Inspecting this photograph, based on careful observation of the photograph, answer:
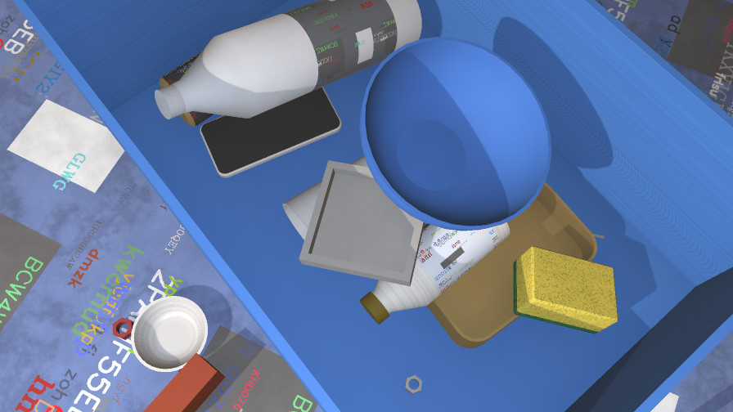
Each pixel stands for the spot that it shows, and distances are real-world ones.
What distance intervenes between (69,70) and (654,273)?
0.616 m

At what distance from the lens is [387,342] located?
0.671 meters

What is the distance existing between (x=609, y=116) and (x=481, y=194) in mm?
160

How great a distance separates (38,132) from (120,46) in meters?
0.161

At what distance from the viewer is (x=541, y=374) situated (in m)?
0.661

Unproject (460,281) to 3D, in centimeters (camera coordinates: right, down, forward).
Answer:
(10.1, 8.1, 69.1)

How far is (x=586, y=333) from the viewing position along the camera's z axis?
678mm

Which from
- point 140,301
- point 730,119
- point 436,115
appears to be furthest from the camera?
point 140,301

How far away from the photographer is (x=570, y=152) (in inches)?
28.95

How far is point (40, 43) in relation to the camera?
0.807m

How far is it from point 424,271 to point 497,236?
82 mm

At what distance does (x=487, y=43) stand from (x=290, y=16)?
22.8cm

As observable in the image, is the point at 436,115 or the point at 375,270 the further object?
the point at 436,115

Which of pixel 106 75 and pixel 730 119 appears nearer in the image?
pixel 730 119

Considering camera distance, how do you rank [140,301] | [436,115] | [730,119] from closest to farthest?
[730,119] < [436,115] < [140,301]

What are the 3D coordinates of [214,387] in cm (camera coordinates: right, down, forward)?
(-15.4, 18.4, 65.0)

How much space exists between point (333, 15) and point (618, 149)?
1.078 ft

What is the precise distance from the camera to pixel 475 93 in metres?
0.621

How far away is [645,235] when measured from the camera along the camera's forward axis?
28.16 inches

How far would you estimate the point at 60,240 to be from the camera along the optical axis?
0.711 metres

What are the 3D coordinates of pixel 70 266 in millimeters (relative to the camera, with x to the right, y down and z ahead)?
(-322, 66, 700)

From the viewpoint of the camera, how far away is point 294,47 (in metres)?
0.649

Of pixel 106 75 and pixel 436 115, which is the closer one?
pixel 436 115
